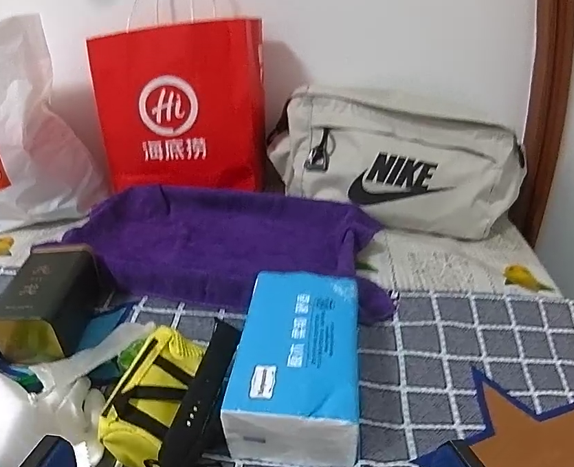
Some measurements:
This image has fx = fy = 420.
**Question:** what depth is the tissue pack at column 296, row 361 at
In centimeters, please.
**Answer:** 27.3 centimeters

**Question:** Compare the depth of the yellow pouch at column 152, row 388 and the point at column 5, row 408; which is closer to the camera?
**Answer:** the point at column 5, row 408

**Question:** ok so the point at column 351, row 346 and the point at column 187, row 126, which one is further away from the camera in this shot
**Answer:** the point at column 187, row 126

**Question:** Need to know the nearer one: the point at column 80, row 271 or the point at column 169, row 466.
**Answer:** the point at column 169, row 466

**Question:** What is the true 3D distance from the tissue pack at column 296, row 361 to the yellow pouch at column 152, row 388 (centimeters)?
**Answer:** 10.5 centimeters

